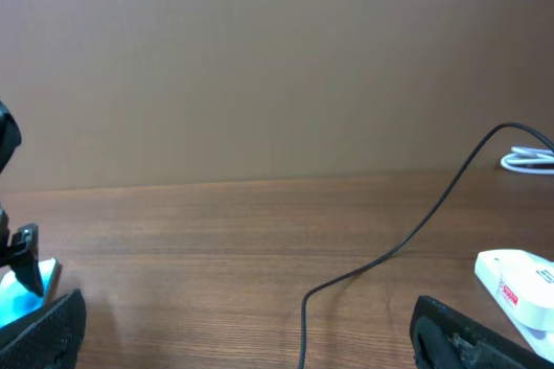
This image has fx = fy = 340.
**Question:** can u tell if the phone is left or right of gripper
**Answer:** Left

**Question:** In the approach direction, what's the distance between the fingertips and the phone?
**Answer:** Around 0.225 m

